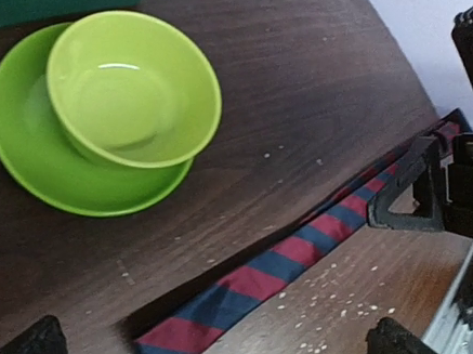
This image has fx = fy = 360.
[request] The lime bowl at <135, 94> would linger in the frame longest under a pan in which direction, right or left?
[reply] left
[request] Suppose a camera move to centre the lime bowl at <135, 94> is too small. Which side of centre will the lime bowl at <135, 94> still be on, right or left?
[reply] left
[request] Taking min over x of the image's centre point and the lime-green plate at <33, 146>, which would be picked, the centre or the object?
[reply] the object
